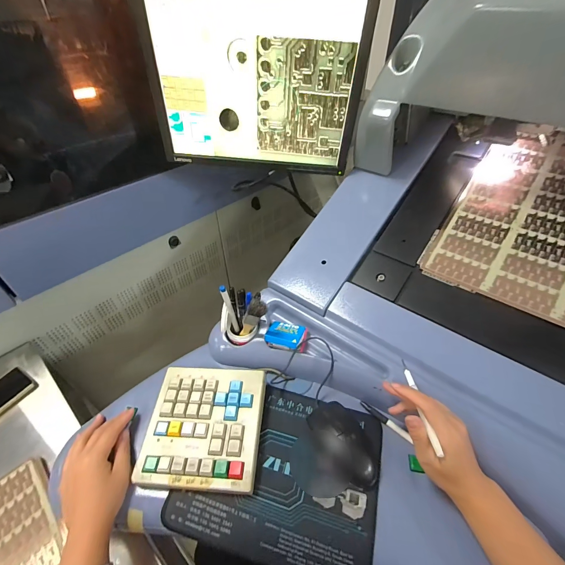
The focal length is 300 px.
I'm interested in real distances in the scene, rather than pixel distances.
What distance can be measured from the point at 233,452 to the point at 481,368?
351mm

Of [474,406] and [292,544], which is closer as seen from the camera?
[292,544]

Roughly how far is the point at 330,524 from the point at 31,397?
61.6 centimetres

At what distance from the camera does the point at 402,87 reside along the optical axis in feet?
1.62

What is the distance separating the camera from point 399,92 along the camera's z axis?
50.1 centimetres

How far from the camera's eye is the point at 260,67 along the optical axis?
1.685 feet

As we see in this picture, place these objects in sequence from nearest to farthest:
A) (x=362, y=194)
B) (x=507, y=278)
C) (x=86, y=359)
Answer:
1. (x=507, y=278)
2. (x=362, y=194)
3. (x=86, y=359)

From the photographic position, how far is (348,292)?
512 millimetres

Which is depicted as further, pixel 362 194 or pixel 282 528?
pixel 362 194

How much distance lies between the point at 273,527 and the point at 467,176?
0.65 metres

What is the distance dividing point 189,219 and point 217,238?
172 mm

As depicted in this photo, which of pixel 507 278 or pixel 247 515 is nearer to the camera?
pixel 247 515

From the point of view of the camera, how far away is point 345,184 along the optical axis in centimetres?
61.3

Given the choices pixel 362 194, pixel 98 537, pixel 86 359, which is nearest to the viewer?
pixel 98 537

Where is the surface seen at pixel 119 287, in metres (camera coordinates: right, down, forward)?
(-0.551, 0.016, 1.014)

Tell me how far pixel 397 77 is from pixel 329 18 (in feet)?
0.45

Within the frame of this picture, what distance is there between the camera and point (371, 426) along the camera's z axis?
0.44 metres

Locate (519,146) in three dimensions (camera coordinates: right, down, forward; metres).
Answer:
(0.440, -0.252, 0.560)

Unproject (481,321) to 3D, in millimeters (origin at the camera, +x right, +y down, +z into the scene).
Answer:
(290, 57, 439)

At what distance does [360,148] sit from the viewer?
578mm

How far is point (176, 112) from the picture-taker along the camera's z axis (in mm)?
573

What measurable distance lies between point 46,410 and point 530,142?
1.05 meters

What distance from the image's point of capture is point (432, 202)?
553 mm
